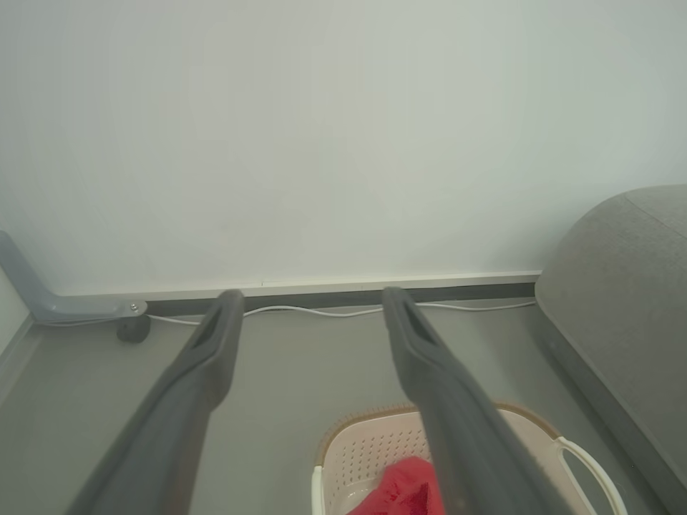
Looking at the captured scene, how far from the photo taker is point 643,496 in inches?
19.23

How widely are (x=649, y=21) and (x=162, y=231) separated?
0.805 m

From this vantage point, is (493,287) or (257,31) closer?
(257,31)

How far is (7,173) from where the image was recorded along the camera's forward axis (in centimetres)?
46.8

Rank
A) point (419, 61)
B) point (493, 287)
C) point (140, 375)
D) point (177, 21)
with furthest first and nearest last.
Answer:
1. point (493, 287)
2. point (140, 375)
3. point (419, 61)
4. point (177, 21)

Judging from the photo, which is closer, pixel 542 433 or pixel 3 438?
pixel 542 433

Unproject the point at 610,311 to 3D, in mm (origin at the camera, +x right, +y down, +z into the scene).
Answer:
(369, 75, 503)

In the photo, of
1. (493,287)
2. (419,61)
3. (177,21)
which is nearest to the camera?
(177,21)

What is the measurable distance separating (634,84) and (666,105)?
0.087 meters

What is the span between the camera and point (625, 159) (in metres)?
0.636

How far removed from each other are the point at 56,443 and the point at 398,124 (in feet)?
2.314

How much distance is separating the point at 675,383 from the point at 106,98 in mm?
790

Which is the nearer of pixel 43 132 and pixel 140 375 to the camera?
pixel 43 132

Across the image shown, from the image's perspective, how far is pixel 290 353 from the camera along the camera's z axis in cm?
65.0

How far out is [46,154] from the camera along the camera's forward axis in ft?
1.522

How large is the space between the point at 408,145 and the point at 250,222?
11.50 inches

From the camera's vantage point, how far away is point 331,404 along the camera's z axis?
576 mm

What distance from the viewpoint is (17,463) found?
1.498ft

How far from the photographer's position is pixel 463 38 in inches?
18.43

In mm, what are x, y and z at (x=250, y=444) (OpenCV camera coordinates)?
(-138, 280, 517)

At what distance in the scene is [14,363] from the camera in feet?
1.801

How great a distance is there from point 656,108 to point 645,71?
0.077 meters

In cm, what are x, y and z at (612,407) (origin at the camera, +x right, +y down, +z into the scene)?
(38.3, 21.4, 51.5)
